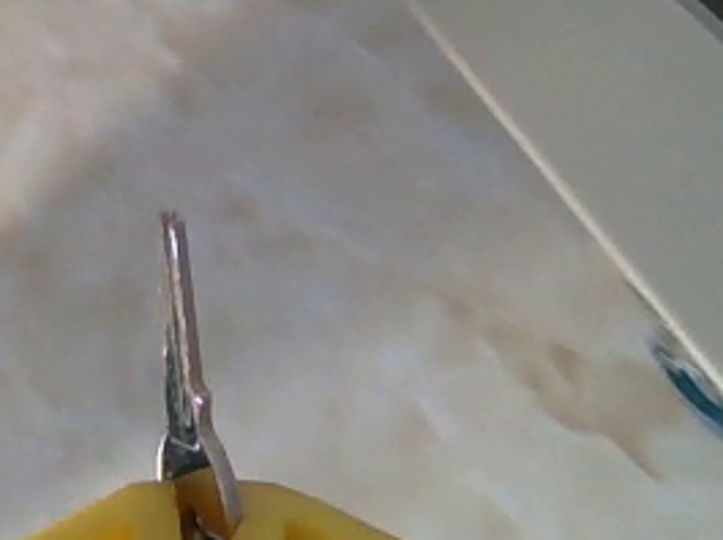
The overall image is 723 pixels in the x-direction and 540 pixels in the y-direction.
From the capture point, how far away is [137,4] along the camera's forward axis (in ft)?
1.495

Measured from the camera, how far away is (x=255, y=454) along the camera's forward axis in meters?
0.358

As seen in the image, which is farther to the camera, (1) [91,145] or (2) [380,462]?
(1) [91,145]

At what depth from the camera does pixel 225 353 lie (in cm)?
37.5

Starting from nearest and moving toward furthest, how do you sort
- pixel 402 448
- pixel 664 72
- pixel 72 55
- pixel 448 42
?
pixel 664 72 → pixel 448 42 → pixel 402 448 → pixel 72 55

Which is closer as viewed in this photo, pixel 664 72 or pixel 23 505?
pixel 664 72

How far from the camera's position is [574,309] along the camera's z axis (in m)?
0.332

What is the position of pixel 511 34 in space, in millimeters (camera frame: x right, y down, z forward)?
(37, -59, 272)

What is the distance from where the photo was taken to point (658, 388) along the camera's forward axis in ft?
1.034

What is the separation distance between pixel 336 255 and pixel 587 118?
5.24 inches

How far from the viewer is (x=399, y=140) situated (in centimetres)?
37.6

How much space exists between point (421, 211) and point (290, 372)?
6.9 centimetres

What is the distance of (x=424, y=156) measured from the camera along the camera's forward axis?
37.0 centimetres

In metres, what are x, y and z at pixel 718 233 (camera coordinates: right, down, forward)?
(0.072, -0.008, 0.236)

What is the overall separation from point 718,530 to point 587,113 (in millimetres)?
115

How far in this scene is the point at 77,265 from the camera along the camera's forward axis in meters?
0.417

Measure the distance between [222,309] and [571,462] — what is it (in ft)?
0.425

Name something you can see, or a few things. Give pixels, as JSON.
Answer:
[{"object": "key", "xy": [178, 347]}]
